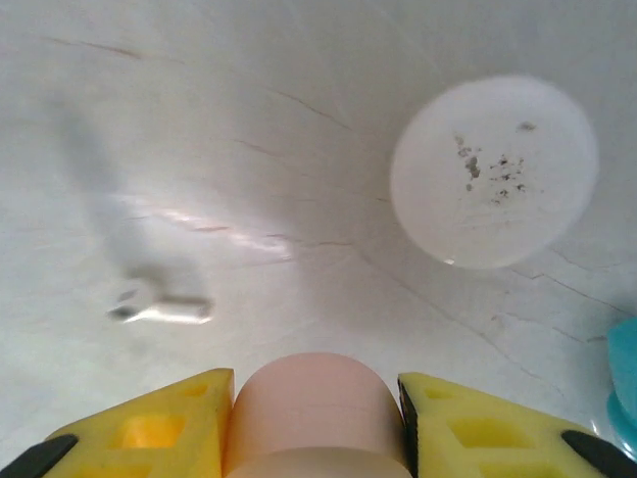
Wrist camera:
If I'm looking through this camera, how far away is the white earbud at 162,308?
A: 58.0 cm
B: 14.4 cm
C: 116.3 cm
D: 28.9 cm
B
At what distance from the camera does the pink case at 313,418 appear?
A: 7.2 cm
B: 13.7 cm
C: 2.0 cm
D: 3.7 cm
A
depth from camera for the spot at 569,356
A: 4.7 cm
B: 14.4 cm
C: 9.9 cm
D: 6.9 cm
B
Compute the depth of the spot at 246,244 in camera coordinates.
A: 12.9 cm
B: 23.6 cm
A
Which is more close to camera, the spot at 325,365 or the spot at 17,193?
A: the spot at 325,365
B: the spot at 17,193
A
